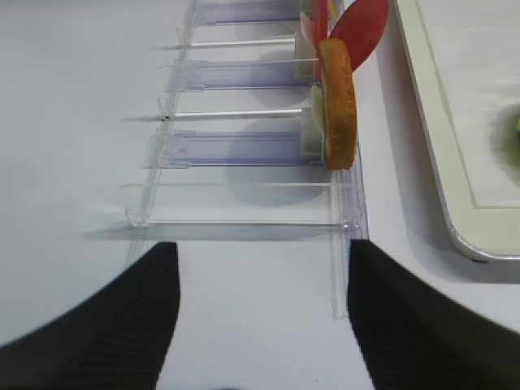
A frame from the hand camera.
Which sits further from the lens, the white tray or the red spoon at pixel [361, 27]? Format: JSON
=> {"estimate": "red spoon"}
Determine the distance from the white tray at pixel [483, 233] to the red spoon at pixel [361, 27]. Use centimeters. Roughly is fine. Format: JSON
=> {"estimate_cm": 20}
